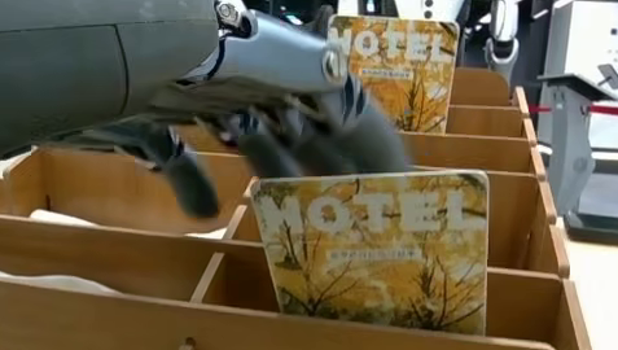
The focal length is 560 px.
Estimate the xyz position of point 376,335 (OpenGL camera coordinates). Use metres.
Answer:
(0.016, -0.039, -0.133)

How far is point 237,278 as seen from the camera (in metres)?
0.163

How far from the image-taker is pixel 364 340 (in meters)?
0.134

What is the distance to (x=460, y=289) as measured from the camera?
133 mm

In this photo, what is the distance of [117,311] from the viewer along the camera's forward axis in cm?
14.1

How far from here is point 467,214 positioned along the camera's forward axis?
0.122 m

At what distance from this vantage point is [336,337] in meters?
0.135

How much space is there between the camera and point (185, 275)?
16.7 centimetres

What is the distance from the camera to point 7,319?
0.145m

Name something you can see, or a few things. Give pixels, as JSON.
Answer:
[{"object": "yellow MOTEL key card", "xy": [372, 249]}]

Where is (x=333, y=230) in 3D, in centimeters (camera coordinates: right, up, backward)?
(0.6, -1.3, -12.8)
